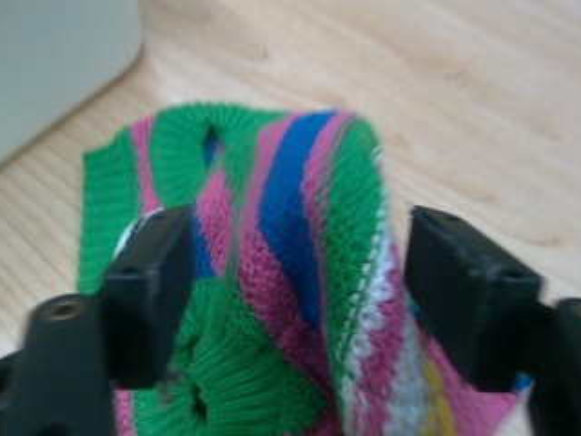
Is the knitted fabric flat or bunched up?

Bunched up

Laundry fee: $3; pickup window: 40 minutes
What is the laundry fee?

$3

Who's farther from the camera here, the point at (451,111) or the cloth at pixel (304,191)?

The point at (451,111)

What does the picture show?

A colorful striped knitted item sits between the black fingers of a gripper, above a light wood surface.

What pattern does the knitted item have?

It has stripes in green, pink, blue, white and yellow.

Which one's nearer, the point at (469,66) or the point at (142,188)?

The point at (142,188)

